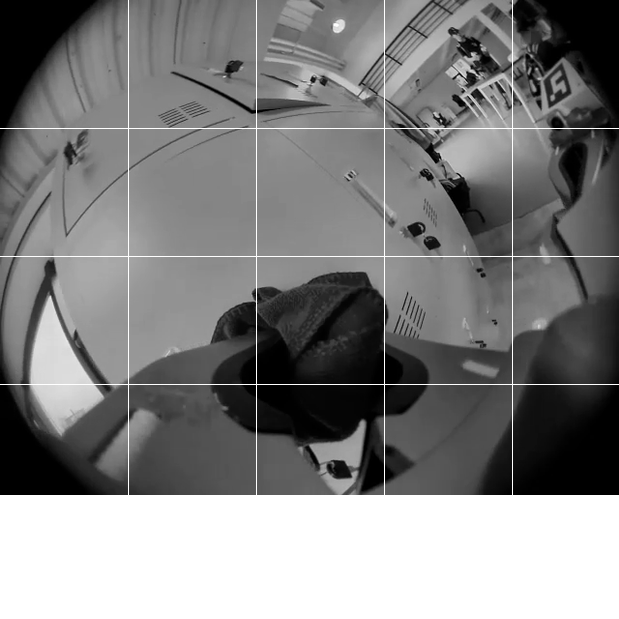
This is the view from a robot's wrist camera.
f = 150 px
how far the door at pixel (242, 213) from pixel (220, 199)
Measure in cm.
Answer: Taking depth into account, the door at pixel (242, 213) and pixel (220, 199) are 2.5cm apart.
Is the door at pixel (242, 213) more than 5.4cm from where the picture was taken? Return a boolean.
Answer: True
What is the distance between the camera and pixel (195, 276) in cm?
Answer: Measured from the camera, pixel (195, 276) is 9.0cm away.
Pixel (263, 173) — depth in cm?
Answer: Measured from the camera, pixel (263, 173) is 13.9cm away.
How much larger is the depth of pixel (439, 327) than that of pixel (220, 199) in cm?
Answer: The distance from the camera to pixel (439, 327) exceeds that to pixel (220, 199) by 7.3cm.
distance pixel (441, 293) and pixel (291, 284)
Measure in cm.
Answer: Pixel (441, 293) and pixel (291, 284) are 27.9cm apart.
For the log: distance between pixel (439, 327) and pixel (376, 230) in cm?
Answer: The vector from pixel (439, 327) to pixel (376, 230) has a length of 20.7cm.
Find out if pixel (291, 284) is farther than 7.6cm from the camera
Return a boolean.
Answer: True
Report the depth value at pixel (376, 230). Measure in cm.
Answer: From where the picture was taken, pixel (376, 230) is about 18.1cm away.
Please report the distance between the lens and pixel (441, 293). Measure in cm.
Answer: Pixel (441, 293) sits 21.4cm from the camera.
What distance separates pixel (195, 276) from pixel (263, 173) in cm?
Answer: The direct distance between pixel (195, 276) and pixel (263, 173) works out to 11.7cm.
